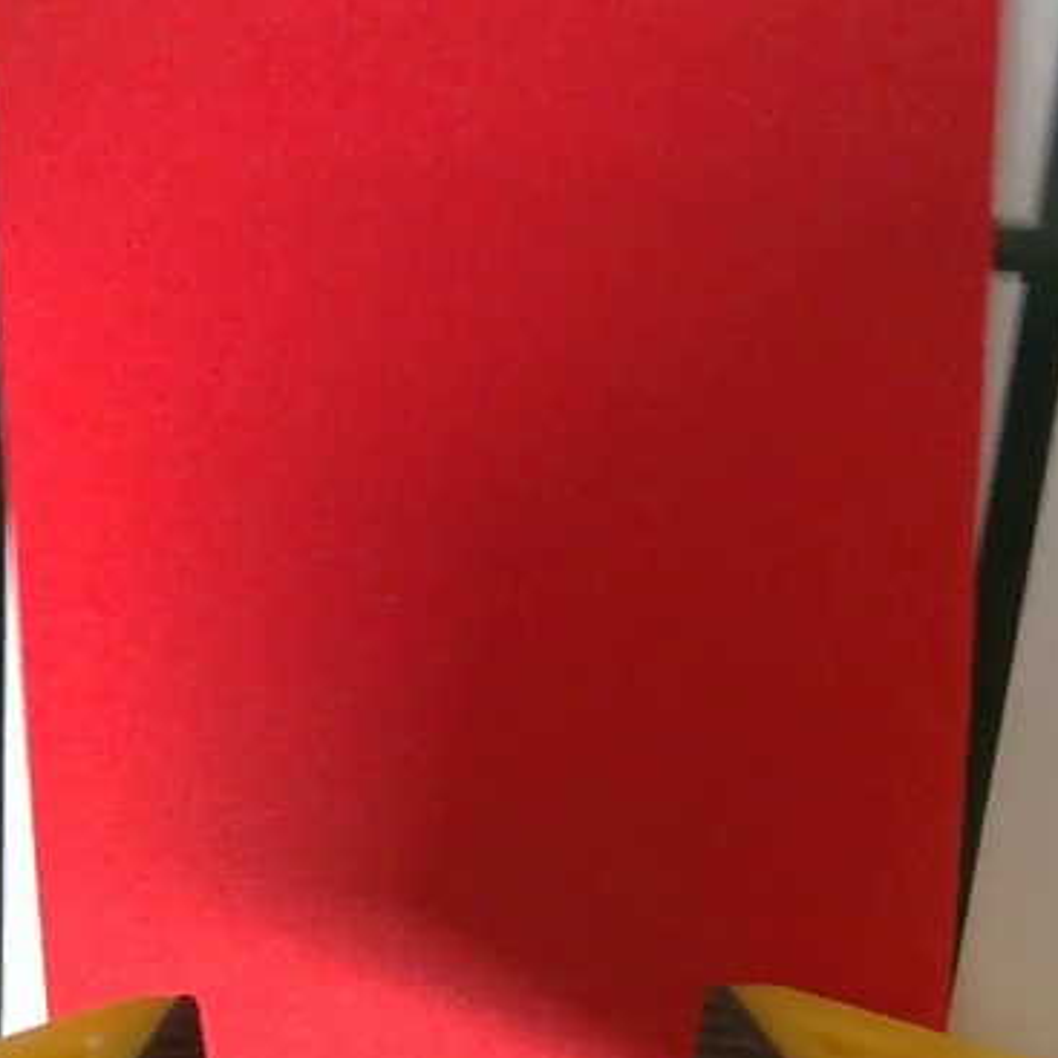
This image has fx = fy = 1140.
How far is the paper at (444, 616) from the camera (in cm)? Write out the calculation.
Physical size ≈ 9.5 cm
Edges: (21, 616), (970, 616)
Size in pixels = 970 − 21 = 949 px
Depth = focal length × physical size / size in pixels = 1140 × 9.5 / 949 = 11.4 cm
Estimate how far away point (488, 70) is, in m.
0.098
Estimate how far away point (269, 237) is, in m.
0.108
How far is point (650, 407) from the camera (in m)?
0.097
